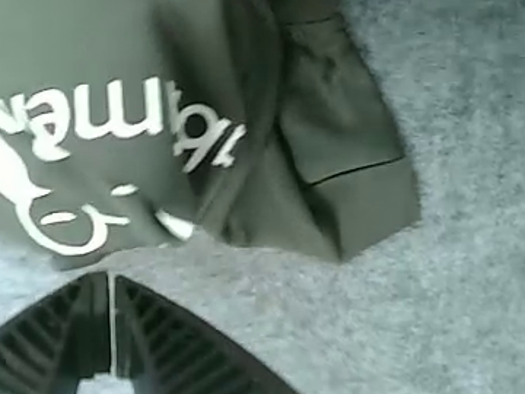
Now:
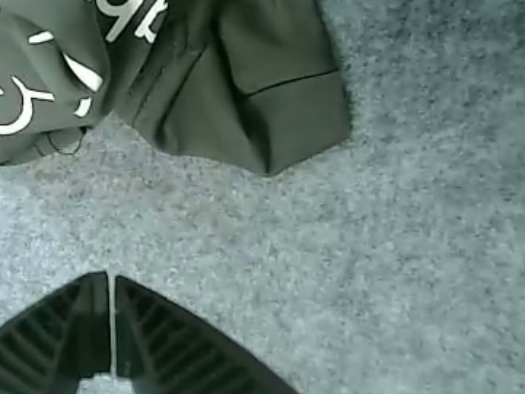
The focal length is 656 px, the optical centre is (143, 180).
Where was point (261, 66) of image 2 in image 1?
[325, 155]
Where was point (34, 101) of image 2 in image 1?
[108, 226]
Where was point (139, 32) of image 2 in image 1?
[218, 160]
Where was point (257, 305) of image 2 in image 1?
[334, 385]
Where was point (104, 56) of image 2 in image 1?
[191, 200]
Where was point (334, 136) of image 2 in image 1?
[404, 218]
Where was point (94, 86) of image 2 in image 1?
[185, 236]
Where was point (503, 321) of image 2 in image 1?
out of view
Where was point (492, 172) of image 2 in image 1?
out of view
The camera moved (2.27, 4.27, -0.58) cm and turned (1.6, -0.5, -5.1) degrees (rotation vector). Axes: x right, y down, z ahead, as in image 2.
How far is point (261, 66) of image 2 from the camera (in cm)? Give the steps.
In image 1: (325, 155)
Lens distortion: small
With the camera's turn undone = (325, 155) rotated by (-1.6, 0.5, 5.1) degrees = (332, 190)
Parallax in y = 190 - 66 = 124 px
Pixels from centre = 190 - 180 = 10 px
Depth = (focal length * move down - pixels from centre * move ahead) / parallax = (656 * 4.27 - 10 * (-0.58)) / 124 = (2801.12 - (-5.8)) / 124 = 2806.92 / 124 = 22.6 cm
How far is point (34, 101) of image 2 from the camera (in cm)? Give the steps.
In image 1: (108, 226)
Lens distortion: small
With the camera's turn undone = (108, 226) rotated by (-1.6, 0.5, 5.1) degrees = (109, 241)
Parallax in y = 241 - 101 = 140 px
Pixels from centre = 241 - 180 = 61 px
Depth = (focal length * move down - pixels from centre * move ahead) / parallax = (656 * 4.27 - 61 * (-0.58)) / 140 = (2801.12 - (-35.38)) / 140 = 2836.5 / 140 = 20.3 cm
